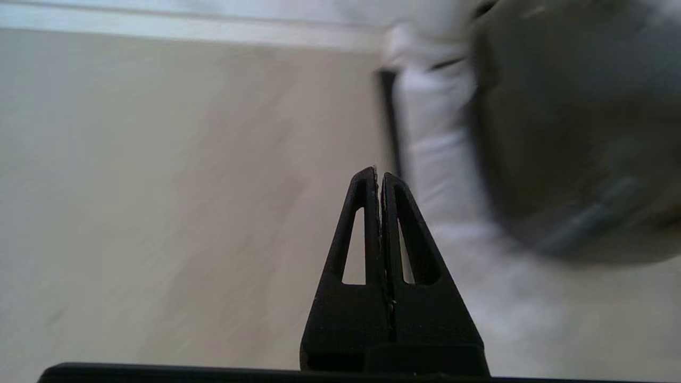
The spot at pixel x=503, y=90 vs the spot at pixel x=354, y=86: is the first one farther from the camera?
Nope

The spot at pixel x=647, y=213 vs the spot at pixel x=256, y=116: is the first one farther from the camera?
Nope

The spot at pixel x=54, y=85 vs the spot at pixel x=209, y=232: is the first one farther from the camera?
Yep

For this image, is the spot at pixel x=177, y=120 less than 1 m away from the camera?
Yep

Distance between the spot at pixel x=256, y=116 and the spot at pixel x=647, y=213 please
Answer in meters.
The spot at pixel x=647, y=213 lies at a distance from the spot at pixel x=256, y=116 of about 0.492 m.

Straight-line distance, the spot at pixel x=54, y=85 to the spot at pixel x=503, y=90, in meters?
The spot at pixel x=54, y=85 and the spot at pixel x=503, y=90 sit about 0.637 m from each other.

